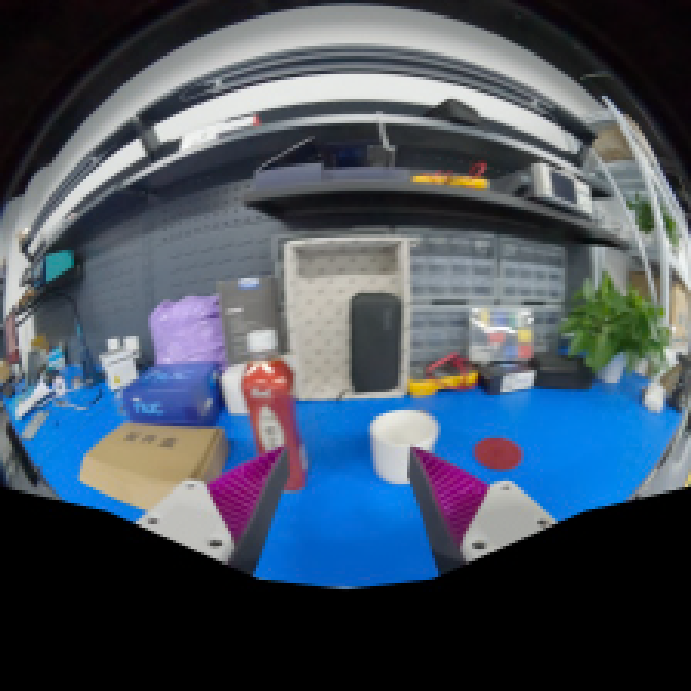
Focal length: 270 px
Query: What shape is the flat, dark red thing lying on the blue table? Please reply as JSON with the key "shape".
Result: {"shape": "round"}
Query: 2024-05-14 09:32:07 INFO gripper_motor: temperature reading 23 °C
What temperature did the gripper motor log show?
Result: The log showed a gripper motor temperature of 23 °C.
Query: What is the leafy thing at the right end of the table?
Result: It is a green plant in a white pot.
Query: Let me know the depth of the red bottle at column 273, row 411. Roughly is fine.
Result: 29 cm.
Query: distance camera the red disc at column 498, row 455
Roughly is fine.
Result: 36 cm.
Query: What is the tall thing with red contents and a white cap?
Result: A bottle of red drink
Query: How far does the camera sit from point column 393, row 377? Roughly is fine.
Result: 60 cm.
